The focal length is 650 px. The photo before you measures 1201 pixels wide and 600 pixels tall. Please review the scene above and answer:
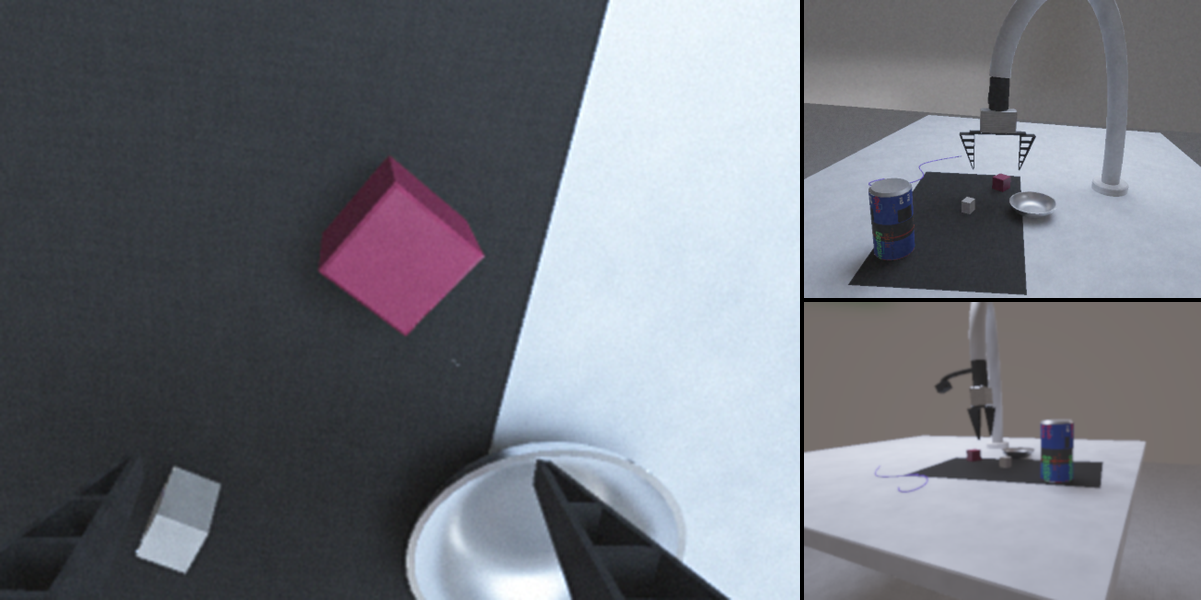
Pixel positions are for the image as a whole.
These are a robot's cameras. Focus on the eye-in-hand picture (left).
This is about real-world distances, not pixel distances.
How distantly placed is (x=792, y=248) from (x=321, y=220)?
0.15m

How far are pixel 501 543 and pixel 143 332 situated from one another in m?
0.17

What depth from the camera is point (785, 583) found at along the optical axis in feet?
0.97

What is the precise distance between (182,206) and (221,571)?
0.16 meters

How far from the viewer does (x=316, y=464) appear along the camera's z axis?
25.2 centimetres

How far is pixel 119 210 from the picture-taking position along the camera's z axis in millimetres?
203

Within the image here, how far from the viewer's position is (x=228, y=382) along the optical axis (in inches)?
9.17

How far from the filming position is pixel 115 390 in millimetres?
231

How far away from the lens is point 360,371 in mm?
235

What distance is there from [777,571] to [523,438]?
0.14 meters

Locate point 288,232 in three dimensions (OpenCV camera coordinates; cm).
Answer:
(-3.7, -2.2, 21.0)

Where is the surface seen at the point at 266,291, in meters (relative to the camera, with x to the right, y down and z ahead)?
(-0.046, -0.003, 0.219)

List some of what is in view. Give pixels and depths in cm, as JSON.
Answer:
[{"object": "cube", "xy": [399, 248], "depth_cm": 18.0}, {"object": "bowl", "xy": [507, 547], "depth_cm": 27.1}, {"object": "block", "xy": [179, 520], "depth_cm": 22.7}]

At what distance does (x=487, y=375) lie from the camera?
23.9 centimetres

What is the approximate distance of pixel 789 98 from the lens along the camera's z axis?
0.675ft
